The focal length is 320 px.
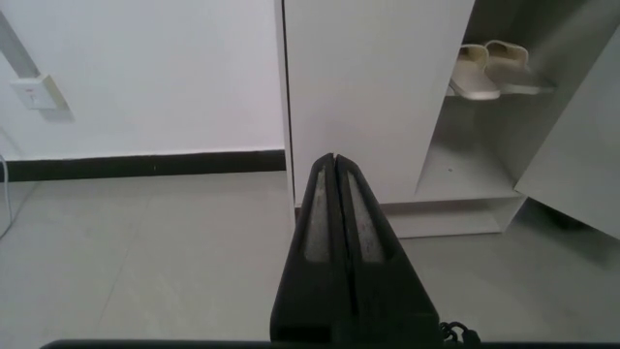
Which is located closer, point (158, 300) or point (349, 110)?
point (349, 110)

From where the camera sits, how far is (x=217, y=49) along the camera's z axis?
2.573ft

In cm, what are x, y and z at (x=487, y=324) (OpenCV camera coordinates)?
(40.0, 32.4, 70.3)

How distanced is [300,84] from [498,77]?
0.42m

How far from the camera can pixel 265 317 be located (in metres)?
0.72

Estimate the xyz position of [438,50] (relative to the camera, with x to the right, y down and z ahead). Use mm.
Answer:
(207, -204, 504)

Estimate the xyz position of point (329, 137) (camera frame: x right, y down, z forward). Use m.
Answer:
(0.040, -0.078, 0.599)

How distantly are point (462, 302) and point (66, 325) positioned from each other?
90.3 centimetres

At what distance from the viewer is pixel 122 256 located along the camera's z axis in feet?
2.71

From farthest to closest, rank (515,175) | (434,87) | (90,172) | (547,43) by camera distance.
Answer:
(90,172)
(515,175)
(547,43)
(434,87)

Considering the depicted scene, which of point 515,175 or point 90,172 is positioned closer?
point 515,175

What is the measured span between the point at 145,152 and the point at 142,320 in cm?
49.6

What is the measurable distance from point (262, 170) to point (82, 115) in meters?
0.53

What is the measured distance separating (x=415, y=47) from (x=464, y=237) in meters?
0.58

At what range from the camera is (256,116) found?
3.008 ft

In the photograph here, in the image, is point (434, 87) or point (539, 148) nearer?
point (434, 87)

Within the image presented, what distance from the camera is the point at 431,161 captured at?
83.2 cm

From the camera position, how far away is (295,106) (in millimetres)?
548

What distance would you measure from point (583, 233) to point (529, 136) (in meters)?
0.39

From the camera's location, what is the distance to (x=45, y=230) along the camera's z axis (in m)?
0.89

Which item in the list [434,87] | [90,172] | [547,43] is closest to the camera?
[434,87]

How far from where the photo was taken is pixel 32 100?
816 millimetres

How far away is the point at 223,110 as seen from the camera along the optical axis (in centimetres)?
89.6
